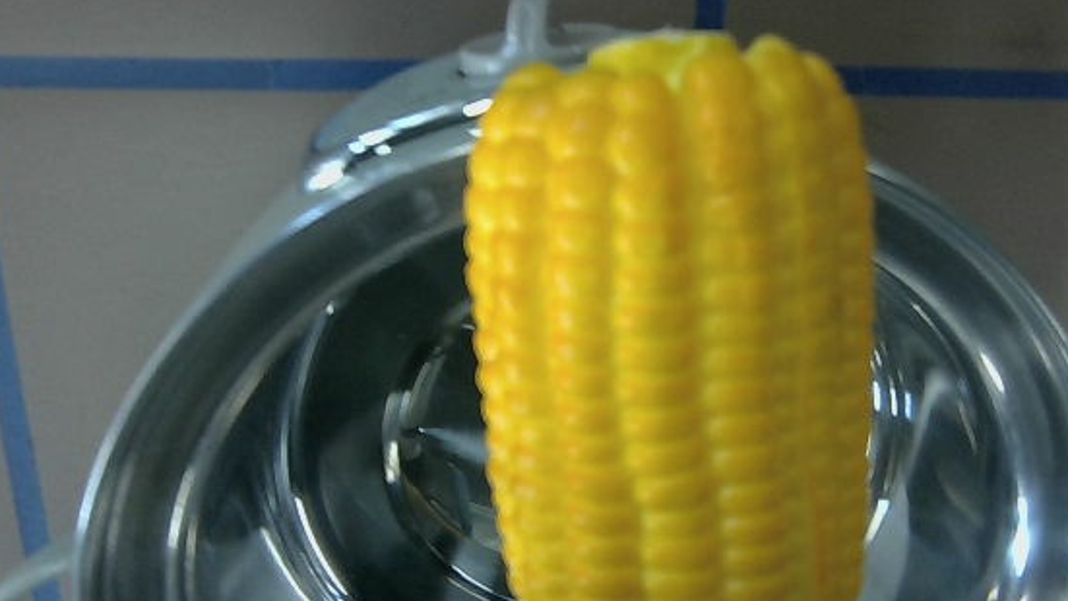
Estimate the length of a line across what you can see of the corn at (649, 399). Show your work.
True size ≈ 4.6 cm
Opposite edges: (483, 399), (869, 399)
Apparent size = 869 − 483 = 386 px
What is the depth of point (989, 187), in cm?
31.5
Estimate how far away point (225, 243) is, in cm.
29.2
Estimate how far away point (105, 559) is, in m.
0.195
